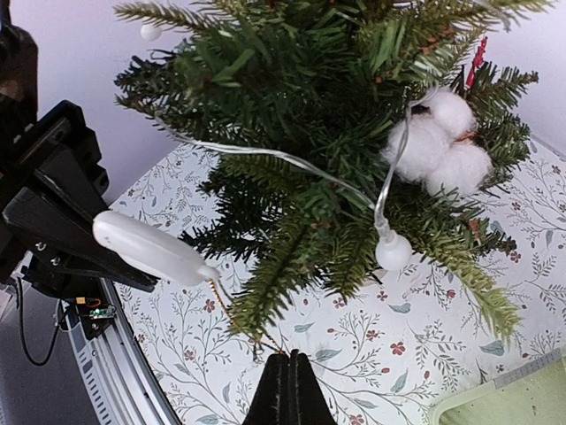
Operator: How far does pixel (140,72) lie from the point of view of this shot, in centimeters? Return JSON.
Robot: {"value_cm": 10.9}
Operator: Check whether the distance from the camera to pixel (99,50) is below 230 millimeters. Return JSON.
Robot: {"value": false}
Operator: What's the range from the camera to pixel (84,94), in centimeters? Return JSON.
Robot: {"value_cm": 47.1}
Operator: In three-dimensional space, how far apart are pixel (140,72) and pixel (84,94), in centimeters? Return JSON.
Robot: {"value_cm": 51.9}
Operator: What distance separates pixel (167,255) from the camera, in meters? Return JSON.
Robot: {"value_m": 0.076}
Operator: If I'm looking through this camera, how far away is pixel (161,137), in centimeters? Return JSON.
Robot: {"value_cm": 64.5}
